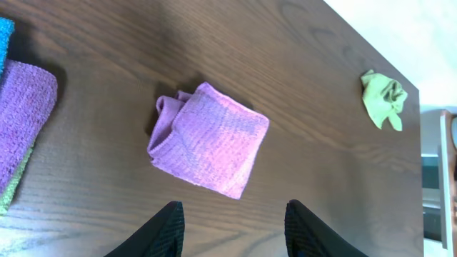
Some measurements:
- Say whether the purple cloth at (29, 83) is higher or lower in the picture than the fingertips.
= higher
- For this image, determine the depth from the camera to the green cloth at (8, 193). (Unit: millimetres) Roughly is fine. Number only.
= 197
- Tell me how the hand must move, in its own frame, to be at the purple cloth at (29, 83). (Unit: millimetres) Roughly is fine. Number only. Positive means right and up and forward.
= -168, +22, +119
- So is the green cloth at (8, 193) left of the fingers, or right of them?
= left
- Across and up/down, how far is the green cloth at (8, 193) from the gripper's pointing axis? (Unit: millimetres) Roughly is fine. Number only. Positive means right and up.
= -189, -64
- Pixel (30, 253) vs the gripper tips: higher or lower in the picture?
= lower
